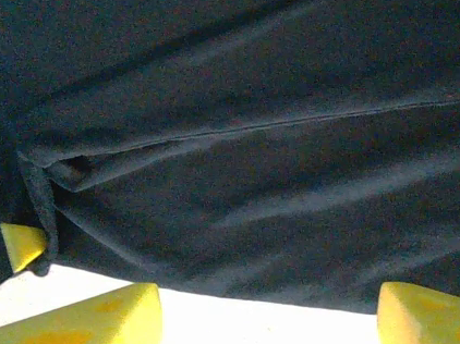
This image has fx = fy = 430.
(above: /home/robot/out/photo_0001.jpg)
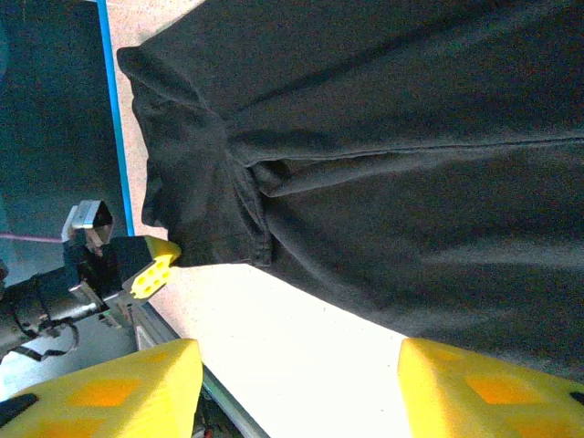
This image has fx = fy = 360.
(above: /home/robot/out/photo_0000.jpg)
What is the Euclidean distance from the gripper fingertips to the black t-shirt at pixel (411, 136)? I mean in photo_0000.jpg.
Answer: approx. 131 mm
